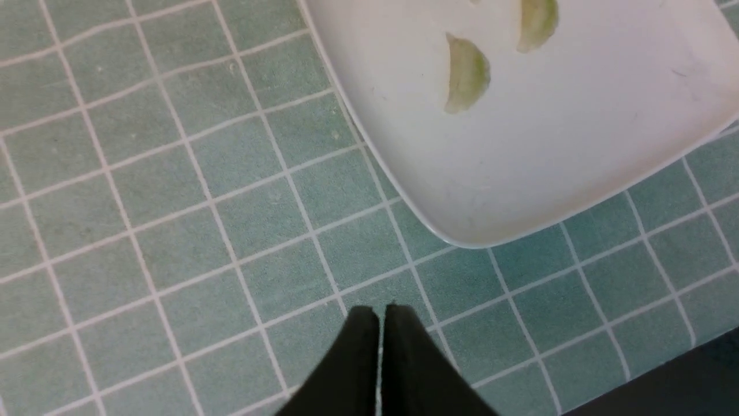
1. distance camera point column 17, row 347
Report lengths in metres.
0.29
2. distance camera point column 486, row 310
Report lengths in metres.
0.31
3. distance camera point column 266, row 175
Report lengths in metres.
0.31
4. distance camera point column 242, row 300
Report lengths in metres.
0.30
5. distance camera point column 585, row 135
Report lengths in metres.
0.33
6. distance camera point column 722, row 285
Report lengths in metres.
0.33
